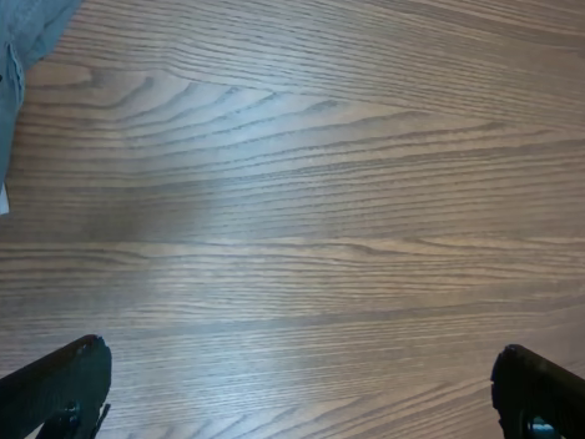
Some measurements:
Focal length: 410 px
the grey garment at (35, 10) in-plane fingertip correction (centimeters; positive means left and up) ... (14.3, 7.6)
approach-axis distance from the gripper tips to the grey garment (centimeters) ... 16.9
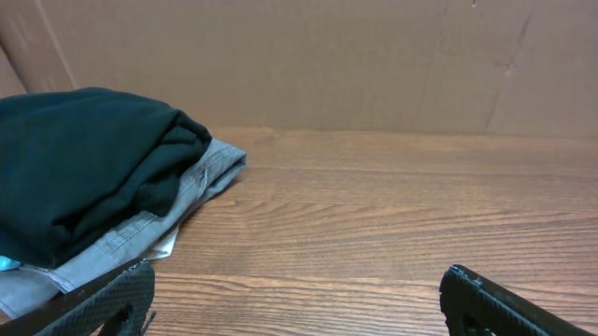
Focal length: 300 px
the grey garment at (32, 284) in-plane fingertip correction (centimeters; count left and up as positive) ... (22.1, -12.3)
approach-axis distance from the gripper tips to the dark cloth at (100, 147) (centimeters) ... 18.1
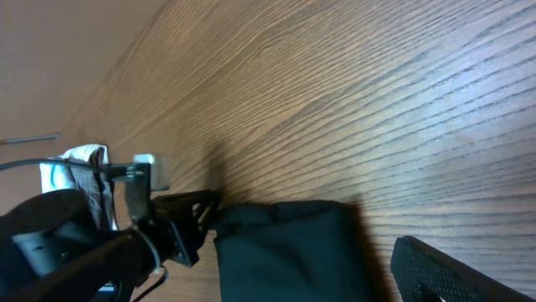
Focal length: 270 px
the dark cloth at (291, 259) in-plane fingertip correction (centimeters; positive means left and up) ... (-2.5, -14.1)
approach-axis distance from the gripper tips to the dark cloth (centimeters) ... 12.9
